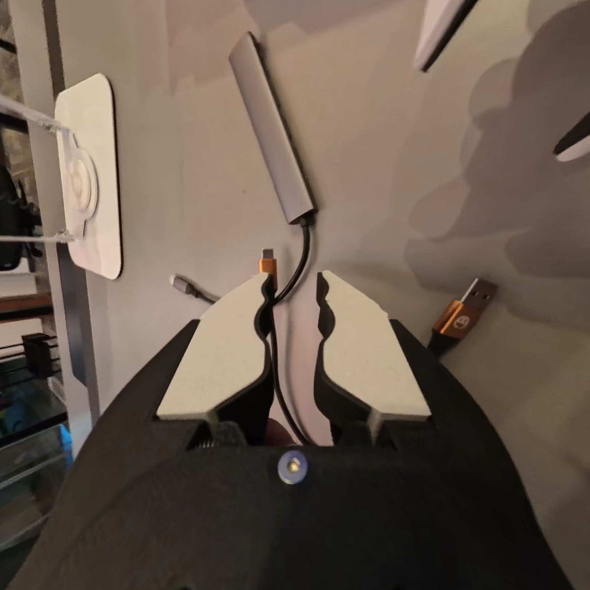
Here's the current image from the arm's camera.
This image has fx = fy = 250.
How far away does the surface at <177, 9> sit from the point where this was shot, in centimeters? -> 19.5
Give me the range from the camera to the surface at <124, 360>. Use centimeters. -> 34.5
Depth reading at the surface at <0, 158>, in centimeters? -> 301.4
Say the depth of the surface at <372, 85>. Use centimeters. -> 12.9
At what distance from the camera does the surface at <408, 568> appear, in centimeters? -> 3.8
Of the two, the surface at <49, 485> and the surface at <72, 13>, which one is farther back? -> surface at <49, 485>
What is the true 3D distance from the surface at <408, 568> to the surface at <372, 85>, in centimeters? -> 17.7
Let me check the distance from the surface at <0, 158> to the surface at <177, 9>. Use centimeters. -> 471.8
